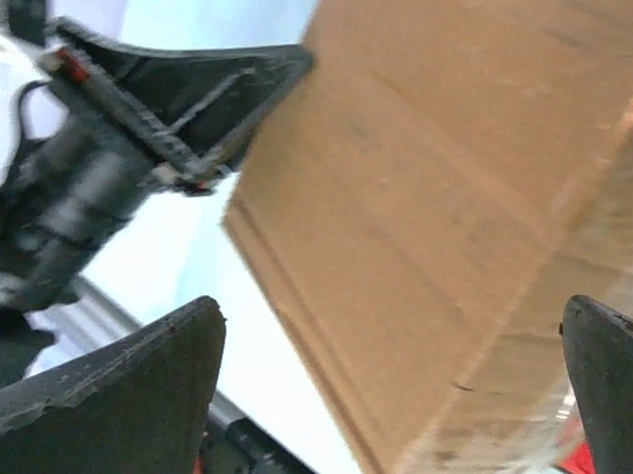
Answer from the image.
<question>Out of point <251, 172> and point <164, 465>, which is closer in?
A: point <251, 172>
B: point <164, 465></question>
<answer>B</answer>
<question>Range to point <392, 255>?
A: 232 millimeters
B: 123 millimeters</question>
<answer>A</answer>
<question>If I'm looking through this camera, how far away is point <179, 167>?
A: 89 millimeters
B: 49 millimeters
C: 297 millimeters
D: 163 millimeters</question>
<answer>C</answer>
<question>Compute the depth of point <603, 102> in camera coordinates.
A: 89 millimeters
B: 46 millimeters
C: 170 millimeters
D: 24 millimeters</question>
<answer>C</answer>
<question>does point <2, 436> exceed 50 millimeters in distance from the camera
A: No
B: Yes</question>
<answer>B</answer>
